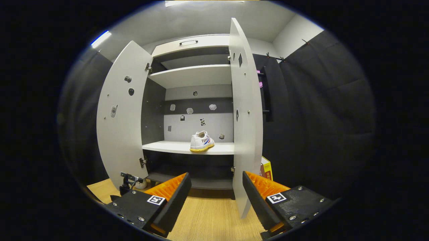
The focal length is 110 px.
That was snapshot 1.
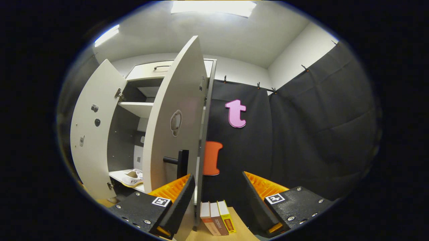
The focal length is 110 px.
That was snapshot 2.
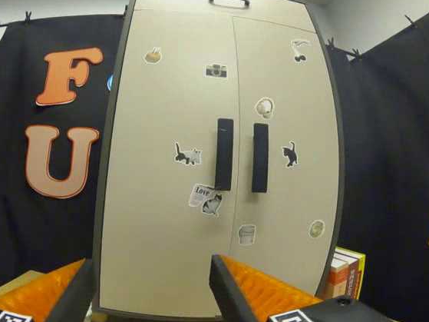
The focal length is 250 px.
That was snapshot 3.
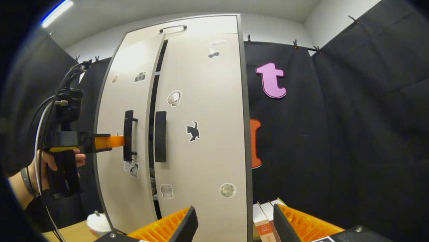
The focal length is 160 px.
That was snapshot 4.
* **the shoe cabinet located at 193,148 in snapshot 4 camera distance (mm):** 411
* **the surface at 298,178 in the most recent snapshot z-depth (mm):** 780
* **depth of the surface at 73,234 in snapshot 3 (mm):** 788
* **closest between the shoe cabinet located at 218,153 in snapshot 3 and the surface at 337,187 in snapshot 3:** shoe cabinet located at 218,153 in snapshot 3
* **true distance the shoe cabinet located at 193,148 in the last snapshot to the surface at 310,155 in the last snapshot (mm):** 755
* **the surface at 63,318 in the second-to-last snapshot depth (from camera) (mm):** 72
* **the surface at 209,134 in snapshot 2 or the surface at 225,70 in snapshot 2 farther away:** surface at 225,70 in snapshot 2
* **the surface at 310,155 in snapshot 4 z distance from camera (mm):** 803
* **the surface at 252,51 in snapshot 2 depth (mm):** 1630
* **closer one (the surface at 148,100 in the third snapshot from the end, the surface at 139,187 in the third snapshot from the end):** surface at 139,187 in the third snapshot from the end
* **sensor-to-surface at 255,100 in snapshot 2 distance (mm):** 1011
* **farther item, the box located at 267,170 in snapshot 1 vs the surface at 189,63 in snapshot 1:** surface at 189,63 in snapshot 1
